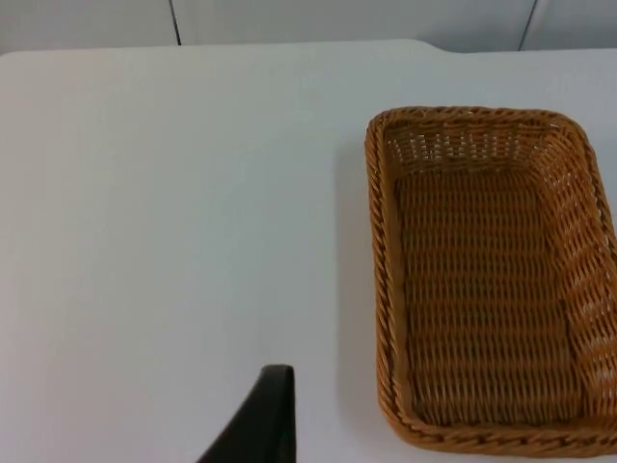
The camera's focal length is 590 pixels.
Input: If I drew a straight line from the surface at column 52, row 322 to the basket at column 378, row 251, how long would it be? [mm]
Output: It's about 264 mm.
Input: I'm wondering how far the surface at column 374, row 55 is from the surface at column 388, row 189. [mm]
Output: Around 227 mm, point to point.
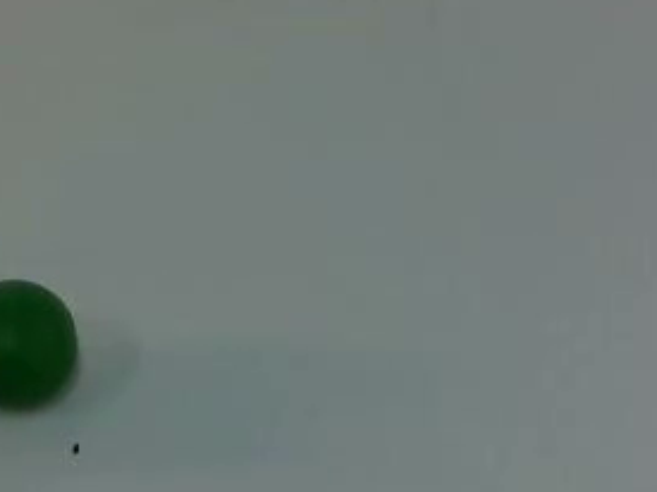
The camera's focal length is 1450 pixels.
Input: If I drew a straight line from the surface at column 421, row 25 to the green ball at column 15, row 345, how long would it be? [mm]
Output: It's about 263 mm.
Input: I'm wondering how far the surface at column 146, row 304 is from the surface at column 510, row 192. [mm]
Output: Around 149 mm, point to point.
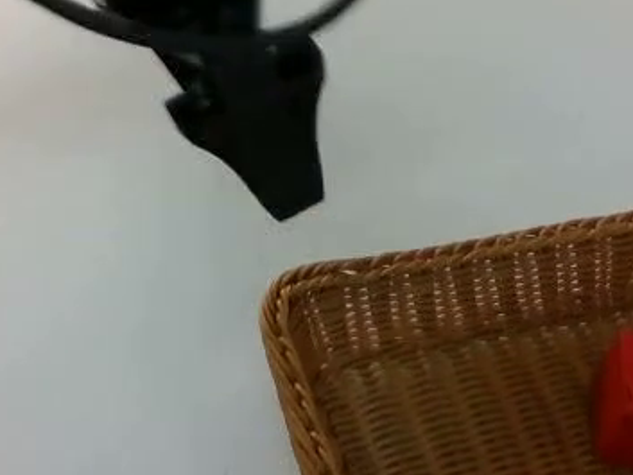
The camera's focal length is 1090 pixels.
Input: If I drew a straight line from the surface at column 318, row 79 to the basket at column 565, row 386, how long would it be? [mm]
Output: It's about 297 mm.
Input: I'm wondering how far the surface at column 329, row 160 is from the surface at column 244, row 137. [mm]
Output: Around 339 mm, point to point.
